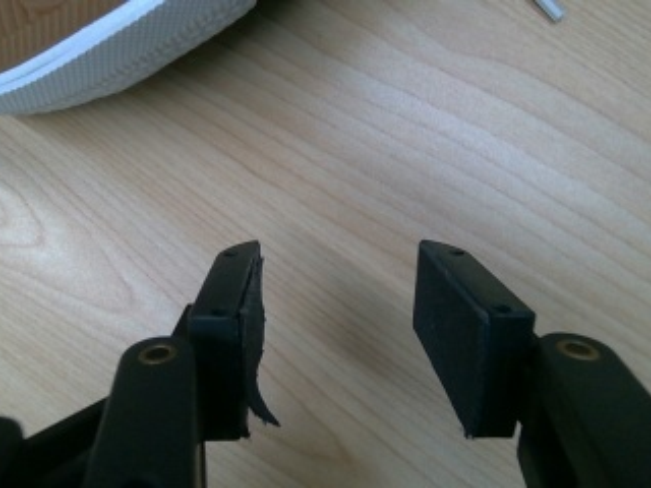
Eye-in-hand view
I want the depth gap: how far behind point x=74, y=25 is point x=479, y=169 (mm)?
44mm
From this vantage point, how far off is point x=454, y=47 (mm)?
140mm
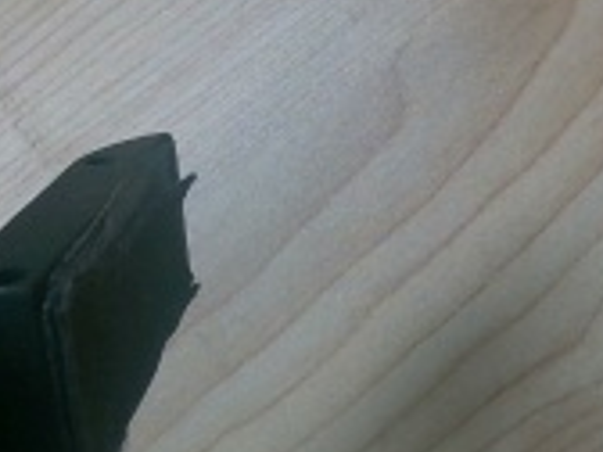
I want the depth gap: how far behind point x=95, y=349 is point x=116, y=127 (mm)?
84mm
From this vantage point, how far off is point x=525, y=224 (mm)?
146mm
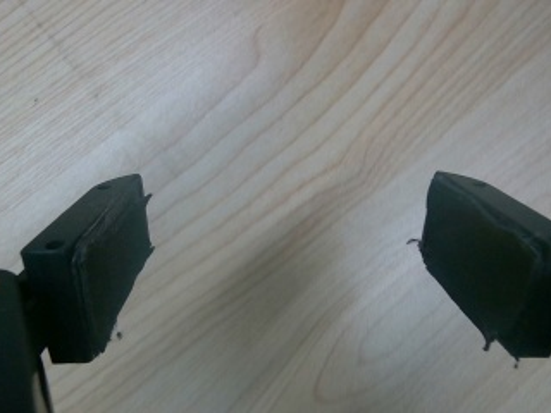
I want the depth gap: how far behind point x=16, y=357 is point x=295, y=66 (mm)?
105mm
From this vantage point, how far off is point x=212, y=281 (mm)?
143mm
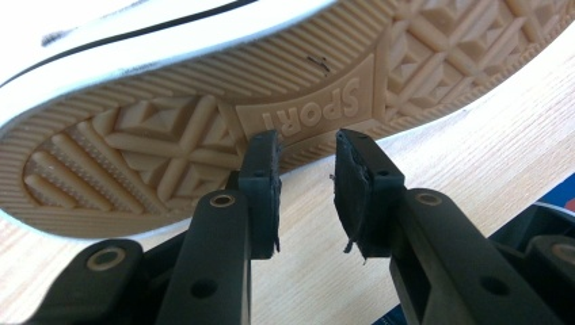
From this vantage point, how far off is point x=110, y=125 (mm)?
95mm
